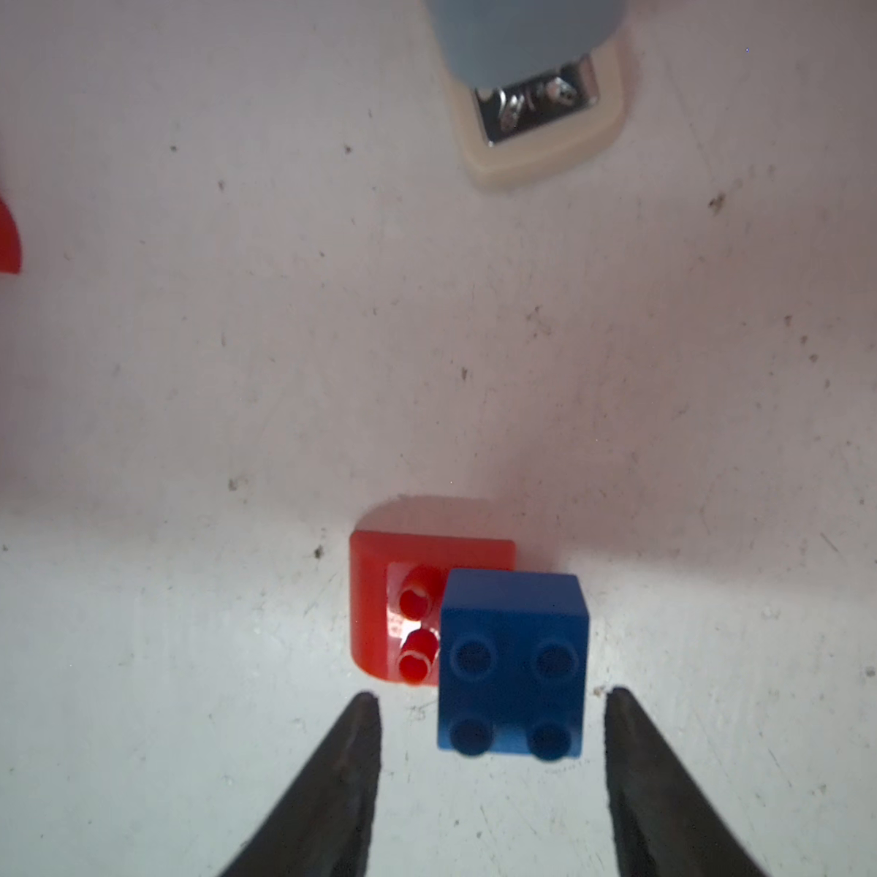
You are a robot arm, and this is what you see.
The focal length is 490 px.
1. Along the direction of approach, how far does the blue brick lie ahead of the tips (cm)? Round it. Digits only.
1
